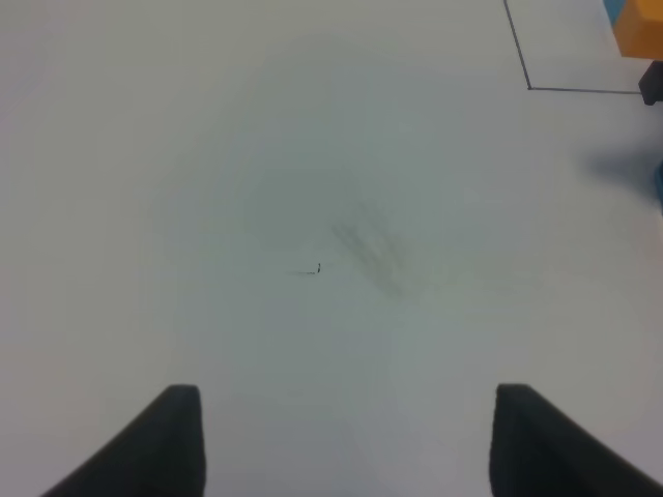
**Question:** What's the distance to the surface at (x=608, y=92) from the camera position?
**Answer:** About 51.4 centimeters.

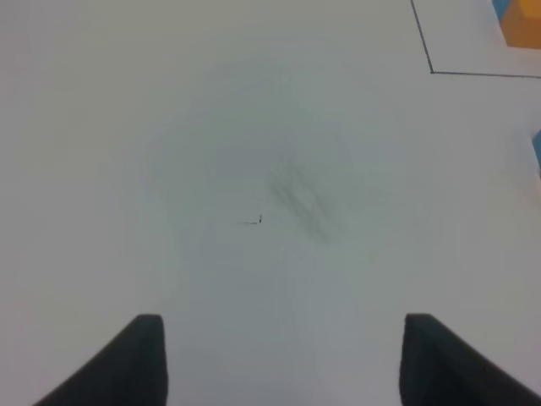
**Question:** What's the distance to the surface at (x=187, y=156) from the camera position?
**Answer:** About 41.6 centimeters.

